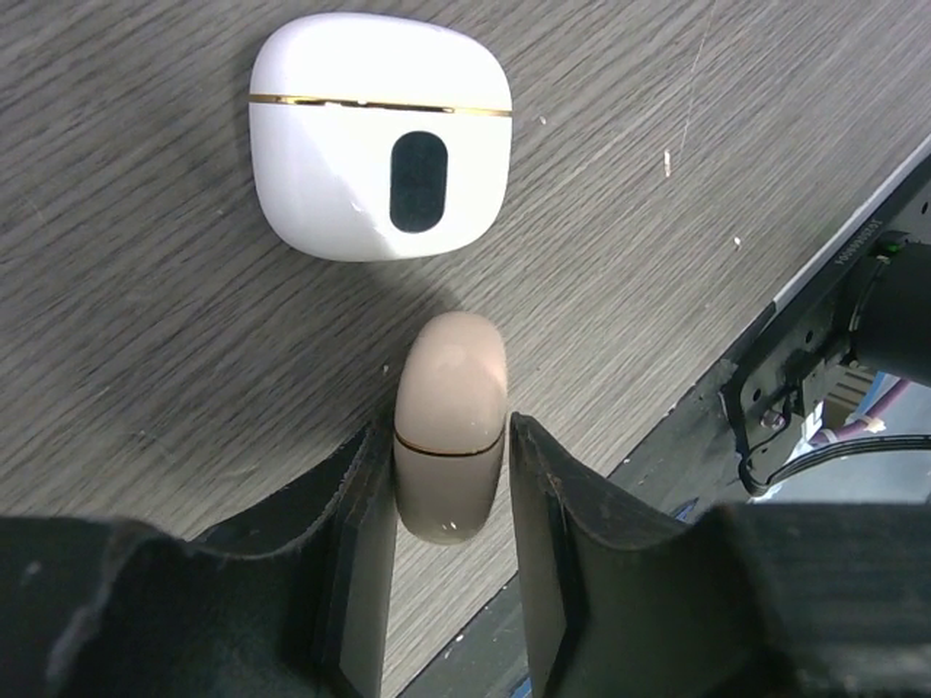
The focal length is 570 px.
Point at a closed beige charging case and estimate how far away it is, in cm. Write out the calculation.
Pixel: (450, 436)
Endpoints: (445, 544), (454, 312)
Size in pixels = √((454 − 445)² + (544 − 312)²) = 232 px
True size ≈ 5.0 cm
Distance from the camera = focal length × true size ÷ size in pixels = 570 × 5.0 ÷ 232 = 12.3 cm
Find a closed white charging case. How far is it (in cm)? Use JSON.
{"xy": [380, 137], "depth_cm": 10.0}
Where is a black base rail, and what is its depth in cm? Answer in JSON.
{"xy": [844, 277], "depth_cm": 25.7}
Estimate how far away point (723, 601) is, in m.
0.04
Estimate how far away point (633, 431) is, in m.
0.22
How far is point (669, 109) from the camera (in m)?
0.17
